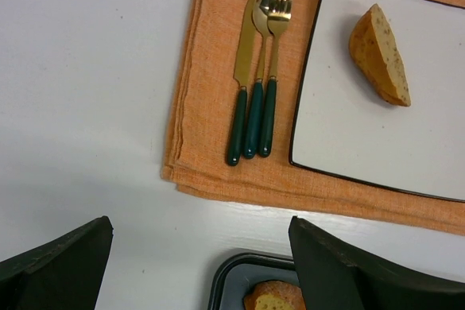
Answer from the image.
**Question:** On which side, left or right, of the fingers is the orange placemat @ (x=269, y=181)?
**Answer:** right

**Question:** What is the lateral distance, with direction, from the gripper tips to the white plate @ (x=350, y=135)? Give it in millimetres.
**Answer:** right by 158 mm

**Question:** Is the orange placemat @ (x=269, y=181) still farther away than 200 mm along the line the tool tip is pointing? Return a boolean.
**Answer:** false

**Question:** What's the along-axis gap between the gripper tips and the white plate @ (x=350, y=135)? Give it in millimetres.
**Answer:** 176 mm

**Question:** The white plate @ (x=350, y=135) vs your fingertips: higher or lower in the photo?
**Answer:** higher

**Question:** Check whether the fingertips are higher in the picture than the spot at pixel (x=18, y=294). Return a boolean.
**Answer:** true

